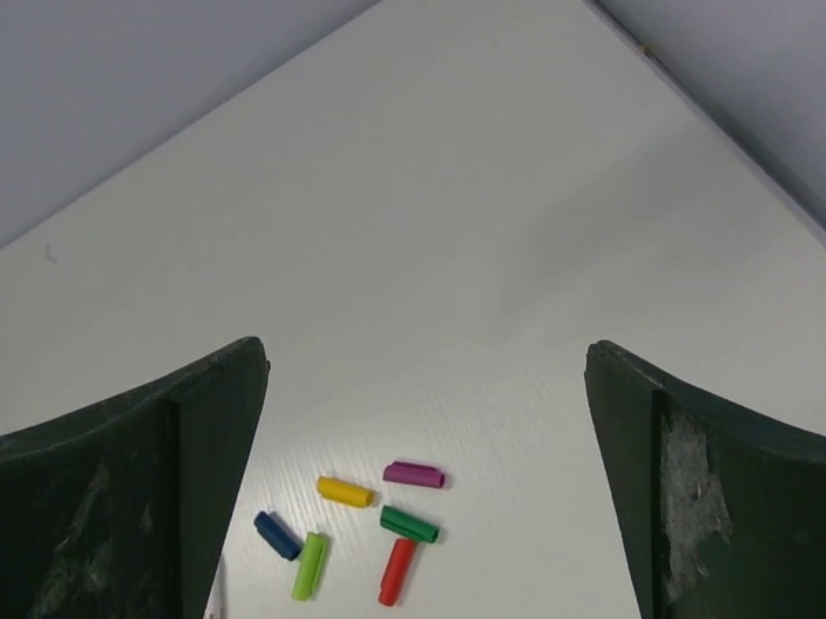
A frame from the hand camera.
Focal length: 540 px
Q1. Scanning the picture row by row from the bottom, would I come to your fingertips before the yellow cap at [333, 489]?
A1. No.

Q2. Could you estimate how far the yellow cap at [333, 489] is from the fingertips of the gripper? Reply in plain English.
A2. Something like 27.4 centimetres.

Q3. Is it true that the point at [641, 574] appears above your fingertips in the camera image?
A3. No.

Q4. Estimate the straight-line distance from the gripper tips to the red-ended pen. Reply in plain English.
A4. It measures 25.4 centimetres.

